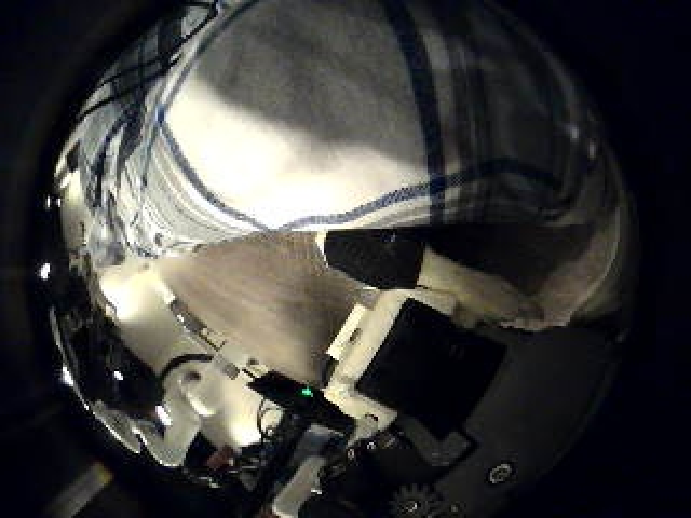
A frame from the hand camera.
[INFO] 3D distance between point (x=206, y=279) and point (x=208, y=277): 10 mm.
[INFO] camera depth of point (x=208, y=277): 133 mm.
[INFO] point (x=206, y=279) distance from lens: 138 mm.
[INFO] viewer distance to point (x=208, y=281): 139 mm.
